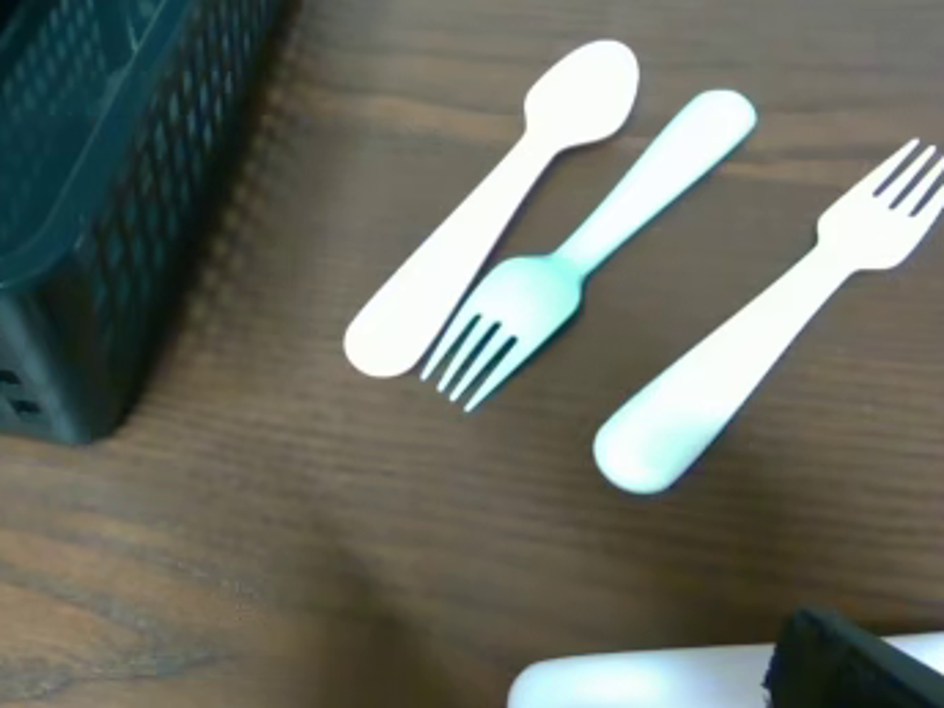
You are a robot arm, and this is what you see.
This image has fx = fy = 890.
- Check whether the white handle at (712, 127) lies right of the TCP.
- Yep
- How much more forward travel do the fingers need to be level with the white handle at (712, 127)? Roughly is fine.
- Approx. 9 in
